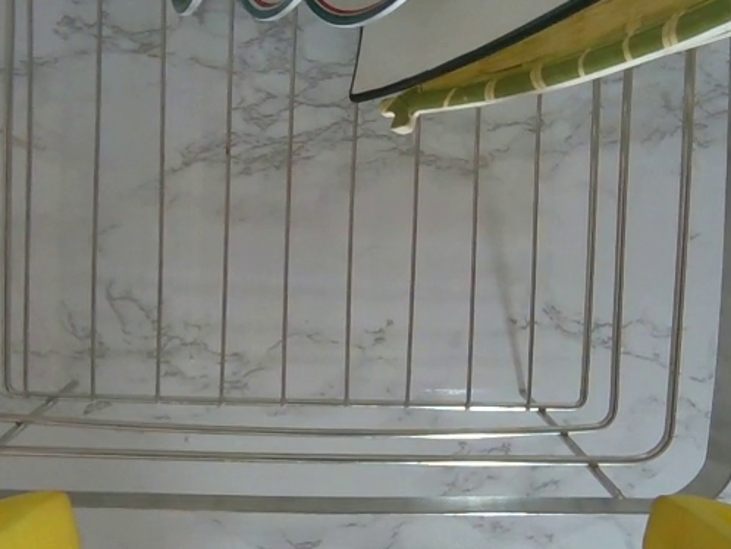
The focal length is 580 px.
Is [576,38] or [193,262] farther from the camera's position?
[193,262]

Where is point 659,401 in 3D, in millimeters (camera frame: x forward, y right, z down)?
(315, 162, 70)

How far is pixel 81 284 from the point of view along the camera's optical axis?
0.292 meters

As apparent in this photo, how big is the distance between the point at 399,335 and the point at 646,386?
140mm

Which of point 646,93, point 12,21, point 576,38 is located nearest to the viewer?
point 576,38

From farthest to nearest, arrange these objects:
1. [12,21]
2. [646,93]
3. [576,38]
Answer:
[646,93]
[12,21]
[576,38]

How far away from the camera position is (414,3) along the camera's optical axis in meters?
0.239

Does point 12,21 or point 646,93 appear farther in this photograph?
point 646,93

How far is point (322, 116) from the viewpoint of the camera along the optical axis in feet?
0.991

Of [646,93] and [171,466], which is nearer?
[171,466]

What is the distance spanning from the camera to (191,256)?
0.296 m

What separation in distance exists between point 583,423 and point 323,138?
20.7 centimetres

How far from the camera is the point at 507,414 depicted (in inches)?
12.17

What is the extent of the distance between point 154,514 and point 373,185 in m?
0.206

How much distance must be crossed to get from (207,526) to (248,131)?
8.14 inches

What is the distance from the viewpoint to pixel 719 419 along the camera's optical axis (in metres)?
0.209

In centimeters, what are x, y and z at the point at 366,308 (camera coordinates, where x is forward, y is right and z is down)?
(30.3, 0.0, 1.8)

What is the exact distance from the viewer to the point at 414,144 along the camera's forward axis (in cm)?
30.6

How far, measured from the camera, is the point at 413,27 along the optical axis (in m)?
0.238

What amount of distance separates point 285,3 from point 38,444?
24.4 cm

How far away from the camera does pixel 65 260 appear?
291 millimetres

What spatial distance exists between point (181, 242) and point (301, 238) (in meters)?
0.062

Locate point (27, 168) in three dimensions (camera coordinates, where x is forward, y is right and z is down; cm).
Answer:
(29.0, -17.1, -5.4)
